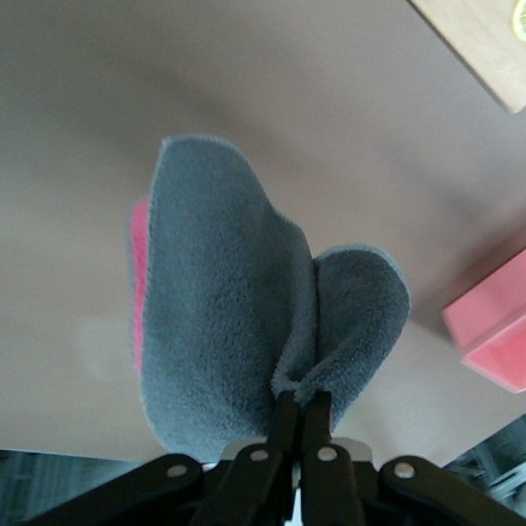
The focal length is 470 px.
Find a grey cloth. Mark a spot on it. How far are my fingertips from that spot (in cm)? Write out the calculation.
Where the fingertips would meet: pixel (304, 418), depth ≈ 16.4 cm
Grey cloth: pixel (250, 320), depth ≈ 17.2 cm
Forward = object depth − fingertip depth = 17.2 − 16.4 = 0.8 cm
Right of the fingertips ≈ -2.0 cm
Down from the fingertips ≈ -3.3 cm
Total distance = √(forward² + right² + down²) = √(0.8² + (-2.0)² + (-3.3)²) = 3.9 cm
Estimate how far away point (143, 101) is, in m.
0.45
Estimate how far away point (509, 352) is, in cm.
96.0
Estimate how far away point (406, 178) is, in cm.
60.6
